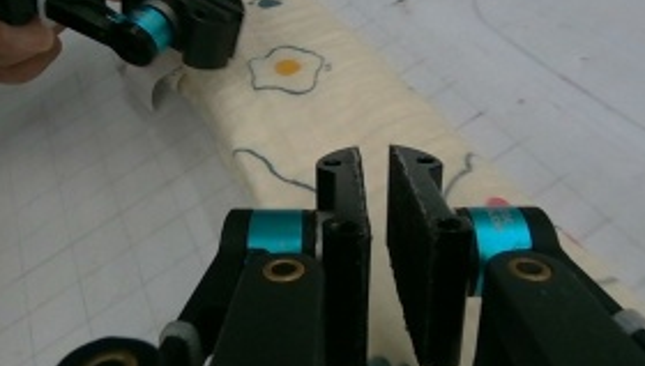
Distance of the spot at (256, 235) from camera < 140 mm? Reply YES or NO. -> YES.
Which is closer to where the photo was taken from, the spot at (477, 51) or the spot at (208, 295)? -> The spot at (208, 295).
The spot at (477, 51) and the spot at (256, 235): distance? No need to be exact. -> 155 mm.
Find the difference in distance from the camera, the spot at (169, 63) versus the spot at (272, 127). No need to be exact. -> 50 mm.
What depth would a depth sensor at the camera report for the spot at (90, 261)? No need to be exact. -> 204 mm.
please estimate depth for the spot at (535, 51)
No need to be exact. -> 195 mm.
